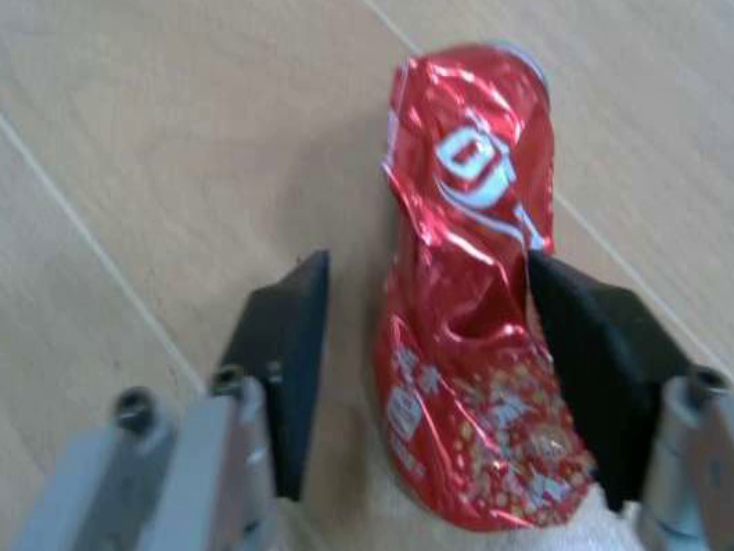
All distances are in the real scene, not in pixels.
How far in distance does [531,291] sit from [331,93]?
0.115 metres

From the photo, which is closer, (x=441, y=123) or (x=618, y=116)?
(x=441, y=123)

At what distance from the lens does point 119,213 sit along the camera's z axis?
0.592 ft

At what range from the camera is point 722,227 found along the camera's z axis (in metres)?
0.196

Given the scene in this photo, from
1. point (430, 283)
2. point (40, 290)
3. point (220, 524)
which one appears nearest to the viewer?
point (220, 524)

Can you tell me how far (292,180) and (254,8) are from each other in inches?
2.75

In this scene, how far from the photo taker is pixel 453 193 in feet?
0.423

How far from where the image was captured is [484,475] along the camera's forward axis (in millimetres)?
135

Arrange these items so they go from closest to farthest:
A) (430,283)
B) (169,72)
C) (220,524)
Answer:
(220,524), (430,283), (169,72)

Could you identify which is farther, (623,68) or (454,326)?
(623,68)

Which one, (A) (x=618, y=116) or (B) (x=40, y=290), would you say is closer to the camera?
(B) (x=40, y=290)

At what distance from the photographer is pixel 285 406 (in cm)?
8.9

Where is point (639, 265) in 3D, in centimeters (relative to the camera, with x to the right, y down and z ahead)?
(11.9, -0.3, 18.9)

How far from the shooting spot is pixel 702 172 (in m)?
0.203

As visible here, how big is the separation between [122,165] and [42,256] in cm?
3.9

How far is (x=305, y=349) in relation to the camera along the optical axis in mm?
104

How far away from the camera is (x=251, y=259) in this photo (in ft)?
0.587

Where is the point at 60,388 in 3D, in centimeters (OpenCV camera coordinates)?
(-10.9, 3.0, 16.2)

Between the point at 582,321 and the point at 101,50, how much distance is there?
0.209 metres

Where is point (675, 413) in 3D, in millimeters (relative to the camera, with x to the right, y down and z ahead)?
(55, 19, 77)

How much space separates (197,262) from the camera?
0.582ft

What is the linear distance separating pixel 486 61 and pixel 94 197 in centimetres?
15.4

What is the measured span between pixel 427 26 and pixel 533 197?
108 mm
